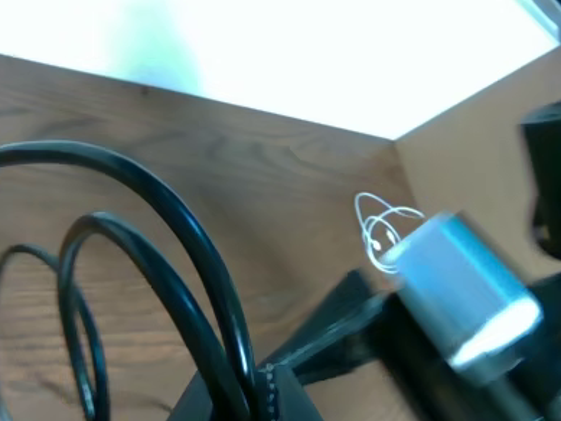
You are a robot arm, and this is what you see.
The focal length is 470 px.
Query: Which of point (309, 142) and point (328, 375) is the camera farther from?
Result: point (309, 142)
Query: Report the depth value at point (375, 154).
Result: 1.007 meters
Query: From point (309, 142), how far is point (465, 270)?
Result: 0.713 meters
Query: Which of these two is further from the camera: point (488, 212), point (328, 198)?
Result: point (488, 212)
